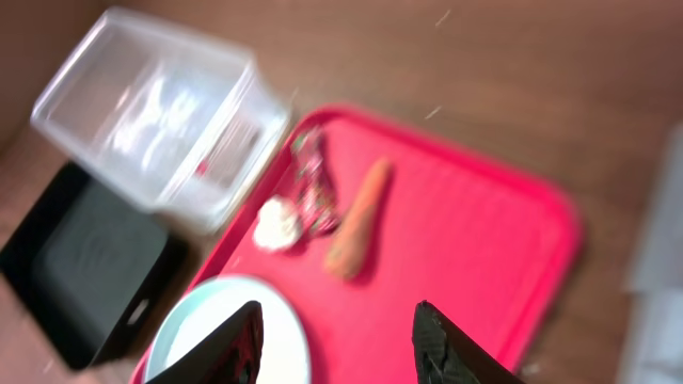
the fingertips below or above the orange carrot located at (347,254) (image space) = below
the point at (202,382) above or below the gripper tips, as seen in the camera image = below
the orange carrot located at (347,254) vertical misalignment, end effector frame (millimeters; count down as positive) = 113
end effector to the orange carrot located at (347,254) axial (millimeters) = 192
